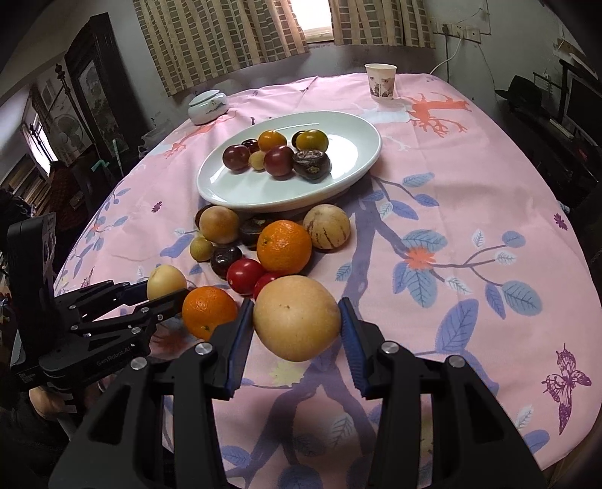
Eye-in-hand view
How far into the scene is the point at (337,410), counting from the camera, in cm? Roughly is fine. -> 11 cm.
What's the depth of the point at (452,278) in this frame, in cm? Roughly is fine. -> 16 cm.
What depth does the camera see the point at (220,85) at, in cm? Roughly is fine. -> 110 cm.
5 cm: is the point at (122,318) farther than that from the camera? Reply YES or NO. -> YES.
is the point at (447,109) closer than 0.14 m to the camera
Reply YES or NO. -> NO.
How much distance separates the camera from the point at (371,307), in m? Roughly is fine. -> 0.17 m.
